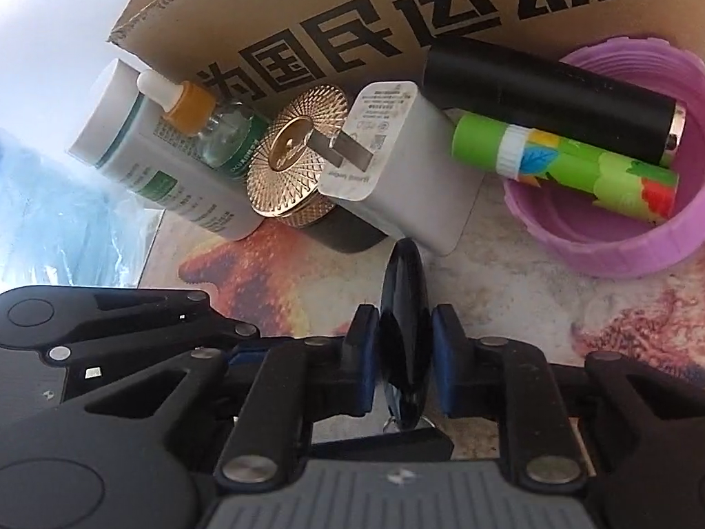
> will need to grip the green glue stick, how wide is it
Report lengths in m. Tell me briefly.
A grasp on the green glue stick requires a jaw opening of about 0.013 m.
> So how far away from us is the green glue stick in this picture (m)? Tell me briefly.
The green glue stick appears at a camera distance of 0.128 m.
